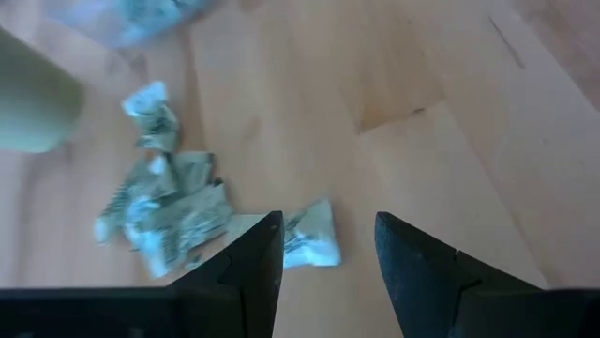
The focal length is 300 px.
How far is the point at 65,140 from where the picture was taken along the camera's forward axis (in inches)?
9.68

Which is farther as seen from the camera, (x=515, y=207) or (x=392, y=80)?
(x=392, y=80)

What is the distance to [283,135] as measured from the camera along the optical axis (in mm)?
169

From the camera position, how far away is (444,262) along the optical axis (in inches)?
2.70

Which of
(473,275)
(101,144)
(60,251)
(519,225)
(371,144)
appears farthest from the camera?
(101,144)

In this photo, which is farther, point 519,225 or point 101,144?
point 101,144

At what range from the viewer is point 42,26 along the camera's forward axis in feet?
1.07

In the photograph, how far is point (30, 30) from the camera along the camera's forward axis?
335mm

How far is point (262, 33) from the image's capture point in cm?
20.0

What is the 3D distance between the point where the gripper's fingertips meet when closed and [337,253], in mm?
31

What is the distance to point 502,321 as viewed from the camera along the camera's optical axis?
0.05 metres

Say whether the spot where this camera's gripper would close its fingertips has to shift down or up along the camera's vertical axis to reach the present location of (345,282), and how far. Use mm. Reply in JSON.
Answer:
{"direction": "down", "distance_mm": 29}

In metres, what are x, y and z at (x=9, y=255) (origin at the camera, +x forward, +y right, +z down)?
(0.225, -0.219, 0.063)

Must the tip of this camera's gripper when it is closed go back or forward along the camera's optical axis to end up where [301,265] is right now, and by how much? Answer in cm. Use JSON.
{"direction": "forward", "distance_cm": 3.3}

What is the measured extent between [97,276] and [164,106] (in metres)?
0.12

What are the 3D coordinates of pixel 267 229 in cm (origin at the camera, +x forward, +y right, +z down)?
(9.0, -1.0, 1.7)

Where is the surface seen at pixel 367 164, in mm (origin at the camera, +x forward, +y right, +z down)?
(146, 31, -3)

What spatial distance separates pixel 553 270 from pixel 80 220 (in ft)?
0.87

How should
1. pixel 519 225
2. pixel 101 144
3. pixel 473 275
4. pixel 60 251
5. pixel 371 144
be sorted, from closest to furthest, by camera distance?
pixel 473 275 → pixel 519 225 → pixel 371 144 → pixel 60 251 → pixel 101 144

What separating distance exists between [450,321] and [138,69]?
264 millimetres

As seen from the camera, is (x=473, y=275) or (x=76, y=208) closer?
(x=473, y=275)

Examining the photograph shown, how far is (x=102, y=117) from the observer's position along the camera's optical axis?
23.6 cm

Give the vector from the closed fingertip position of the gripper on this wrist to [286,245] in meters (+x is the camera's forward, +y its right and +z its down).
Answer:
(0.031, -0.018, 0.015)

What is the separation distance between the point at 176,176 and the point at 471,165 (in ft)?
0.51

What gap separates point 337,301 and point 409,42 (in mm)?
133

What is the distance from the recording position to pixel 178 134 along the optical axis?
0.654 feet

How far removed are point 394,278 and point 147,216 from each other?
0.14 meters
